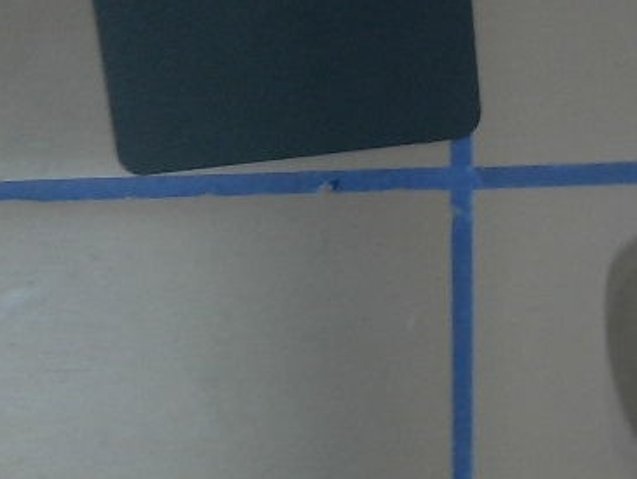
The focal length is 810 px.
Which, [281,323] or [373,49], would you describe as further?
[281,323]

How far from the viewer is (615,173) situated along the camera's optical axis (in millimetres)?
354

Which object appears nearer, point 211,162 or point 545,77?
point 545,77

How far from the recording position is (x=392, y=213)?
0.369 meters

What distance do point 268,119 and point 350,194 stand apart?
4.9cm

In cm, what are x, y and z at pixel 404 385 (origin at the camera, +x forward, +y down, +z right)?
(38.1, 7.0, 4.1)

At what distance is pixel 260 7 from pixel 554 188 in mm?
152

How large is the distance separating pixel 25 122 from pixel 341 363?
0.596 ft

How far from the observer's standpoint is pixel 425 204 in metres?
0.367

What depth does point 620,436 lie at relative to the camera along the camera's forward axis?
0.372 m

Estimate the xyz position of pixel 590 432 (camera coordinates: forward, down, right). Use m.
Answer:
(0.374, 0.092, 0.130)

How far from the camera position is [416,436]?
0.384 m

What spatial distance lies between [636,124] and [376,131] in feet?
0.377

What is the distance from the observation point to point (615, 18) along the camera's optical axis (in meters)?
0.344

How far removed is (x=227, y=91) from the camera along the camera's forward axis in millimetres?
369

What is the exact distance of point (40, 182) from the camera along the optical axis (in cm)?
38.7

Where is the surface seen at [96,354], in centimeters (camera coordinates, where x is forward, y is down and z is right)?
(39.7, 5.5, -10.6)

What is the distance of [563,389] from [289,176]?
0.531 feet

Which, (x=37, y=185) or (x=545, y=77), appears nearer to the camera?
(x=545, y=77)

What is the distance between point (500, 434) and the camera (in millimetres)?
379

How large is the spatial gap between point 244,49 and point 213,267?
3.93 inches
